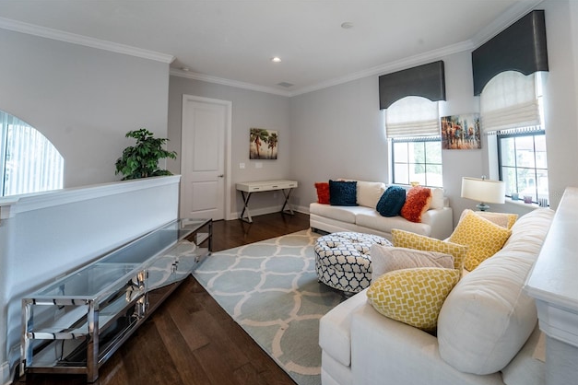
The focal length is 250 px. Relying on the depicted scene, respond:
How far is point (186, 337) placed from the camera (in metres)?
1.76

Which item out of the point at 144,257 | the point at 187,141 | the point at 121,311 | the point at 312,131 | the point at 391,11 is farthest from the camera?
the point at 312,131

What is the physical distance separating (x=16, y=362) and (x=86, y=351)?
355mm

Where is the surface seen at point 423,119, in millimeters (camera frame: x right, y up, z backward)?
(2078, 1132, -3802)

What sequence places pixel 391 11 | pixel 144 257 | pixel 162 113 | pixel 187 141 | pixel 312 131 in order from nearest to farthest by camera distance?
pixel 144 257
pixel 391 11
pixel 162 113
pixel 187 141
pixel 312 131

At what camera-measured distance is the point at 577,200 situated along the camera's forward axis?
1.51 meters

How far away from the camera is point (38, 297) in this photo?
1418mm

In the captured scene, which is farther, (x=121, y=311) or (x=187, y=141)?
(x=187, y=141)

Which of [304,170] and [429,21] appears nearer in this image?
[429,21]

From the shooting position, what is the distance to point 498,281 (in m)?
0.82

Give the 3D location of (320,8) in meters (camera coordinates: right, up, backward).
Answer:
(0.32, 1.91, -2.56)

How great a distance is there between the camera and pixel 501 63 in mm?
2767

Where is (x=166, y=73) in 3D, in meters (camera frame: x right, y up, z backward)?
(-1.86, 1.81, -3.73)

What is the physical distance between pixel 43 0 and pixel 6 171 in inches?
74.0

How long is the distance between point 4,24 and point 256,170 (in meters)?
3.95

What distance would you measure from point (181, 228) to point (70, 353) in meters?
1.50

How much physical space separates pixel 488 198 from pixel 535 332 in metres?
2.18

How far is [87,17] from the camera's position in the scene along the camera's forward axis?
270 centimetres

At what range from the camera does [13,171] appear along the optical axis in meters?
2.83

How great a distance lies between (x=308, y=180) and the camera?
5.67 meters

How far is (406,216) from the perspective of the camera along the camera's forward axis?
3.28 metres

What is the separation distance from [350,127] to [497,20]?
94.0 inches

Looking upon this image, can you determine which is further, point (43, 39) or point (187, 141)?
point (187, 141)
